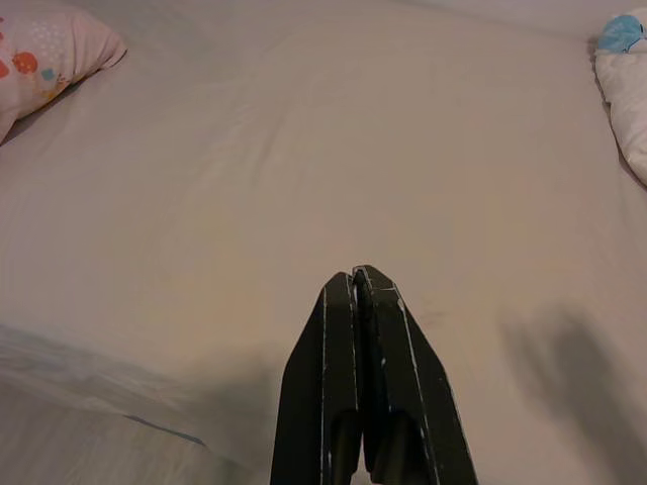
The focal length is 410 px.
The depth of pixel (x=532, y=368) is 37 cm.
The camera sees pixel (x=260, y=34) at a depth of 76 cm.
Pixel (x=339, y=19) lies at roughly 81 cm from the camera.
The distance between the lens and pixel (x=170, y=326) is 38 cm.
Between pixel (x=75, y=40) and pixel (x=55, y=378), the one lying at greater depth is pixel (x=75, y=40).
